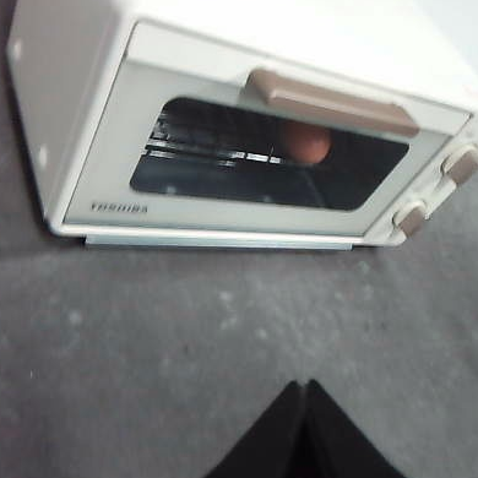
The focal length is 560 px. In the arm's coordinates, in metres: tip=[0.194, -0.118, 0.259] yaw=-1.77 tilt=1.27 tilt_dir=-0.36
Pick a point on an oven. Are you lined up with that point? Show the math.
Oven: at (88, 42)
Where the gripper would land, going straight down: below the image
Offset right in the image ≈ -0.107 m
Offset up in the image ≈ 0.250 m
Image right, in the arm's axes = (cos(yaw), sin(yaw)) = (cos(-1.77), sin(-1.77)) = (-0.198, -0.980)
Image up, in the arm's axes = (-sin(yaw), cos(yaw)) = (0.980, -0.198)
Move = offset right × image right + offset up × image up = -0.107 × (-0.198, -0.980) + 0.250 × (0.980, -0.198) = (0.266, 0.055) m
Goal = tip + move = (0.194, -0.118) + (0.266, 0.055) = (0.460, -0.063) m
Distance to move = √(0.266² + 0.055²) = 0.272 m
Lined up (within 0.02 m)? 0.272 ≥ 0.02, so no
